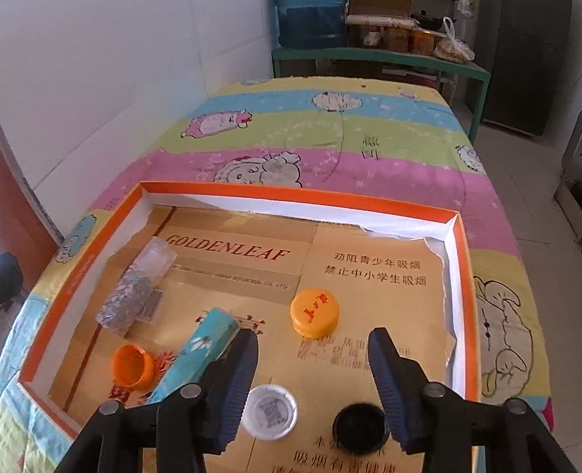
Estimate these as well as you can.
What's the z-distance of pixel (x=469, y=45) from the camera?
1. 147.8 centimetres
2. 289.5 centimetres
1. 147.8 centimetres
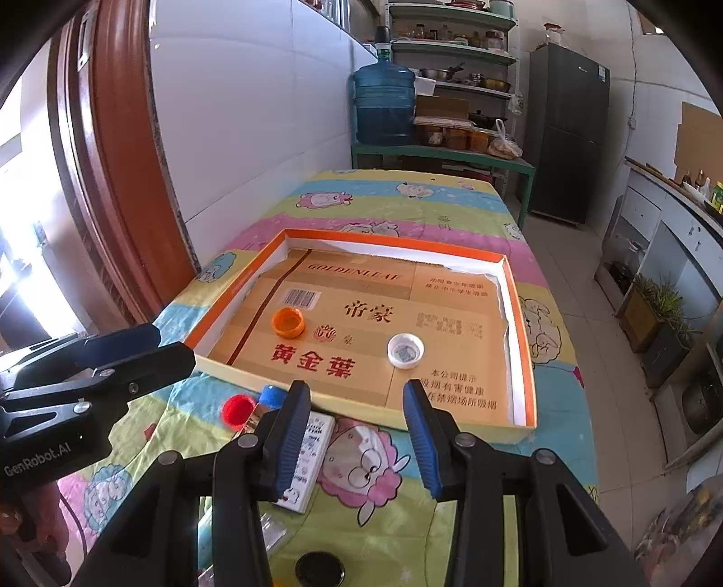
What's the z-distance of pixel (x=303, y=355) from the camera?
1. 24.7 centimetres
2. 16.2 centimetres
1. 24.7 centimetres
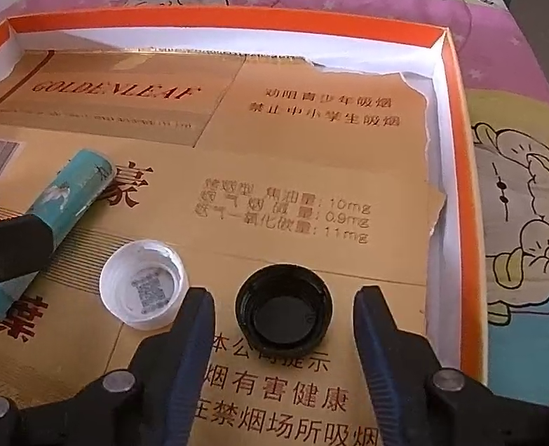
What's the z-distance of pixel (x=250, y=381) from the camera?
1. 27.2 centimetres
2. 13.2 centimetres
2. 13.2 centimetres
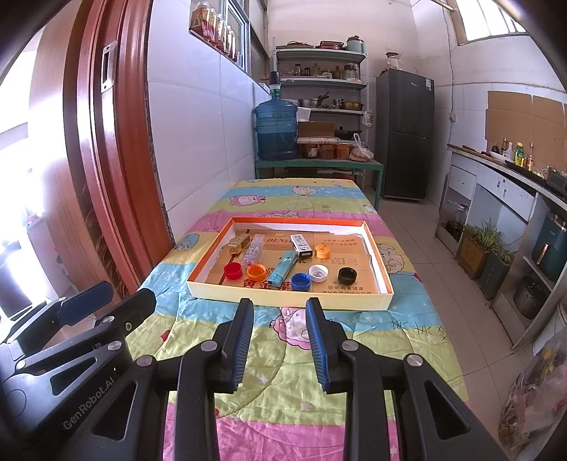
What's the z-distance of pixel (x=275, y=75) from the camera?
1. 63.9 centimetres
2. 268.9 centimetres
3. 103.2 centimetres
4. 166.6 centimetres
3. 103.2 centimetres
